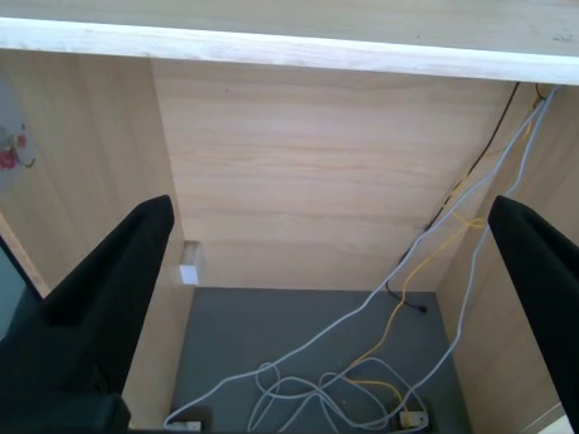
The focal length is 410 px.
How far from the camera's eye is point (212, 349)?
3.675 feet

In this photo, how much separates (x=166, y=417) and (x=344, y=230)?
0.616m

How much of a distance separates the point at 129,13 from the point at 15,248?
0.261 m

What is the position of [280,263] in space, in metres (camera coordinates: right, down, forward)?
(-0.022, 0.130, 1.144)

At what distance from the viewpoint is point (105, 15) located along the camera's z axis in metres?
0.239

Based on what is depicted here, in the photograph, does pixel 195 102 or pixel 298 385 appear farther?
pixel 298 385

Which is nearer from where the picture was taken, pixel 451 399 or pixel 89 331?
pixel 89 331

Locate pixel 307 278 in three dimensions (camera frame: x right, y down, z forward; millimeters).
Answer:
(56, 179, 1192)

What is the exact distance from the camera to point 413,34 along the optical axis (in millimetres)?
246

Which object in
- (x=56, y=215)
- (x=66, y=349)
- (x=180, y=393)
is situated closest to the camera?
(x=66, y=349)

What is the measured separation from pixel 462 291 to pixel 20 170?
3.318ft

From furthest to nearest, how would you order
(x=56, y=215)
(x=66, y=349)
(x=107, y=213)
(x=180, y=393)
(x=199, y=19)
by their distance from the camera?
1. (x=180, y=393)
2. (x=107, y=213)
3. (x=56, y=215)
4. (x=199, y=19)
5. (x=66, y=349)

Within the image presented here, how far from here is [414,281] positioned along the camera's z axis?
3.954 feet

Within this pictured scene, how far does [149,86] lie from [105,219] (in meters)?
0.286

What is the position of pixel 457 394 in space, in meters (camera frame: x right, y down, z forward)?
(0.438, 0.462, 1.061)

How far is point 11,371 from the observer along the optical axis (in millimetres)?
74

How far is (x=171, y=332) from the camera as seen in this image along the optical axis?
99.1cm

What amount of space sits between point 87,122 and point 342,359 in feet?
2.816

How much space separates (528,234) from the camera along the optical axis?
0.367ft

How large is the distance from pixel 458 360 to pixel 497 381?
0.175 metres

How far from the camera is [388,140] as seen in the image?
0.877 m

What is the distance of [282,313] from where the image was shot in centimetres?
118.2

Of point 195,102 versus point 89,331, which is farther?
point 195,102
